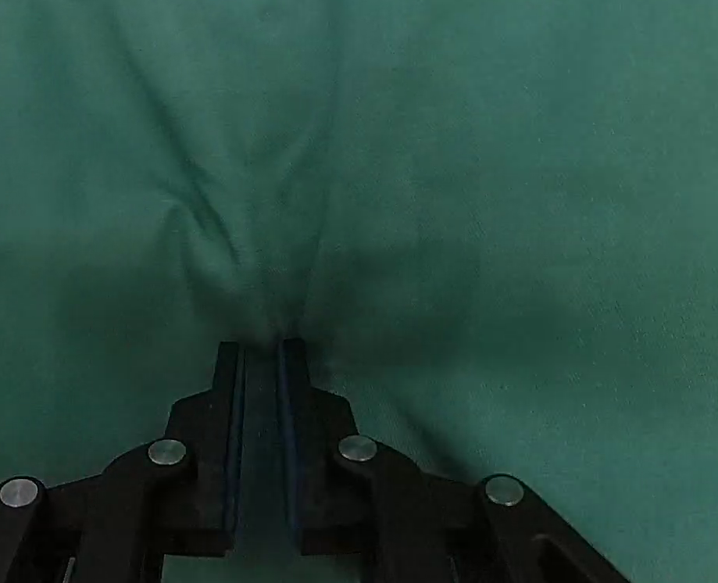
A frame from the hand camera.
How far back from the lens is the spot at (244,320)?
approx. 116 mm
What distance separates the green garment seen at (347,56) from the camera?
approx. 115 mm
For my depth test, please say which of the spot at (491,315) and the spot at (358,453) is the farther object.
the spot at (491,315)
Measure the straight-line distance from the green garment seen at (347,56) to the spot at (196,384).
approx. 94 mm
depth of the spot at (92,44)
approx. 121 mm
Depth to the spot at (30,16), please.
approx. 123 mm
